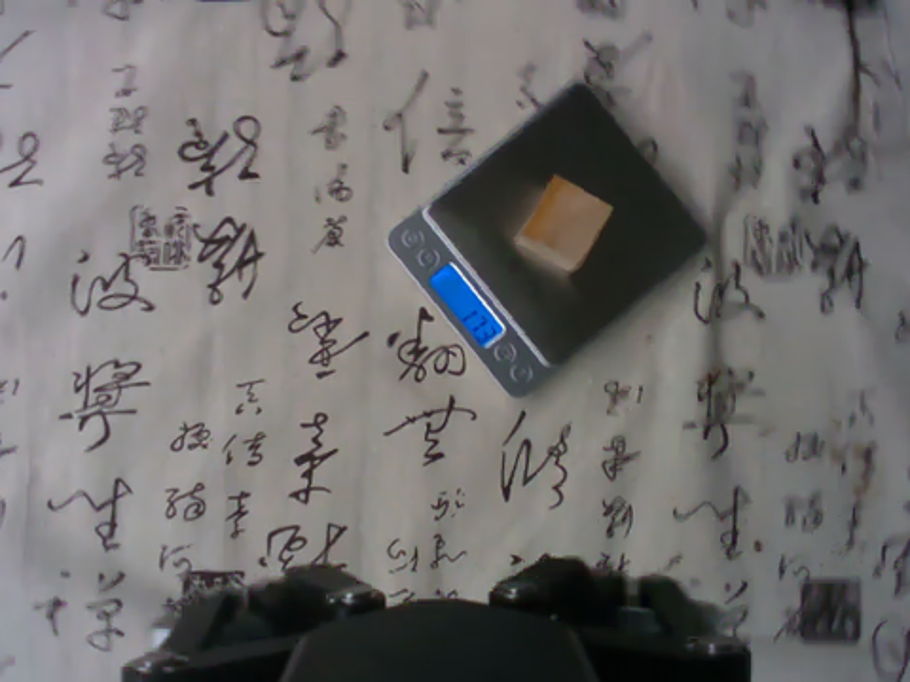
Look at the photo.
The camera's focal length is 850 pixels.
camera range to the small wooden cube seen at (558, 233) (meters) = 0.386
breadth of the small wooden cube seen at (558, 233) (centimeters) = 3.0
